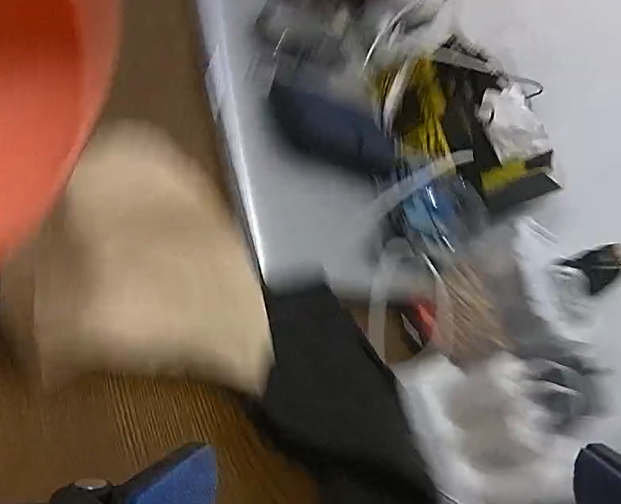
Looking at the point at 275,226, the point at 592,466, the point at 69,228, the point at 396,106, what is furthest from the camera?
the point at 396,106

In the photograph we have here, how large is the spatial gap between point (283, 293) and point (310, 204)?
9.2 cm

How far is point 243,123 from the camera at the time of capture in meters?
0.417

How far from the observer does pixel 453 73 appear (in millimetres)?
577

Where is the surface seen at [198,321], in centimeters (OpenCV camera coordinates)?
(-5.7, 3.3, 29.0)

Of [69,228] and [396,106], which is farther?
[396,106]

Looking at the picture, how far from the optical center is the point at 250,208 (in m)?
0.377

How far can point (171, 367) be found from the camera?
28.3 cm

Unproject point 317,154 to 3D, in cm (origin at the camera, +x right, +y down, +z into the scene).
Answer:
(0.4, -7.5, 44.6)

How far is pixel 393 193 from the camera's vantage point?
1.644 feet

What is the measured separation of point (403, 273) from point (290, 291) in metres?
0.134

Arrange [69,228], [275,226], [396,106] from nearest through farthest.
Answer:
[69,228] → [275,226] → [396,106]

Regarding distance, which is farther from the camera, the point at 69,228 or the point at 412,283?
the point at 412,283

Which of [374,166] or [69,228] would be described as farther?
[374,166]

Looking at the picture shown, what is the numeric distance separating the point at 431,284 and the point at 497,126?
184 mm

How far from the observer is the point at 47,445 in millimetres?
223

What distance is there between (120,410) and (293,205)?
0.648 ft

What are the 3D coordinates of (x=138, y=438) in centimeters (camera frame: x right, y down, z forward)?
(-8.2, 8.4, 25.6)

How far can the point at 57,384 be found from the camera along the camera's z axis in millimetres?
242

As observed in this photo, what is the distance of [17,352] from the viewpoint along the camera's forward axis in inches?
9.27

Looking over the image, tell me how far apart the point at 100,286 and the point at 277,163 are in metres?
0.188

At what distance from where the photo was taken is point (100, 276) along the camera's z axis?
0.883 ft

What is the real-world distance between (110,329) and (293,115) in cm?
23.5
